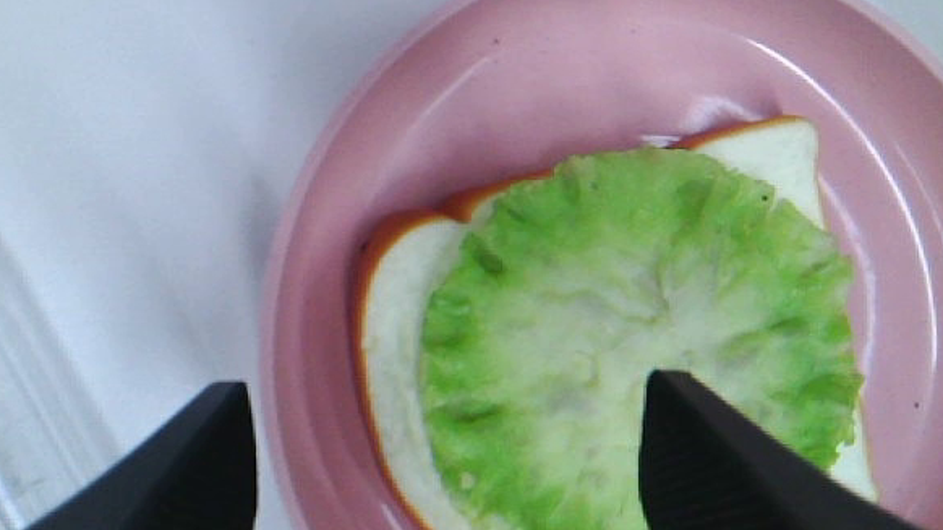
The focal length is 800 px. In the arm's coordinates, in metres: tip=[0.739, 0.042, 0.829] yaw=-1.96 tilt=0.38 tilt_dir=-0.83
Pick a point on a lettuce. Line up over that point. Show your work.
Lettuce: at (640, 308)
Spot straight below the gripper: (383, 342)
Offset right in the picture: about 0.064 m
Offset up in the picture: about 0.009 m
Picture right, in the arm's axes = (cos(yaw), sin(yaw)) = (cos(-1.96), sin(-1.96)) = (-0.379, -0.925)
Picture up, in the arm's axes = (-sin(yaw), cos(yaw)) = (0.925, -0.379)
Move = offset right * picture right + offset up * picture up = 0.064 * (-0.379, -0.925) + 0.009 * (0.925, -0.379) = (-0.016, -0.063) m
New position = tip + move = (0.739, 0.042) + (-0.016, -0.063) = (0.723, -0.021) m
Length of the move = sqrt((-0.016)^2 + (-0.063)^2) = 0.065 m
Lined up before moving (within 0.02 m)? 0.065 >= 0.02, so no
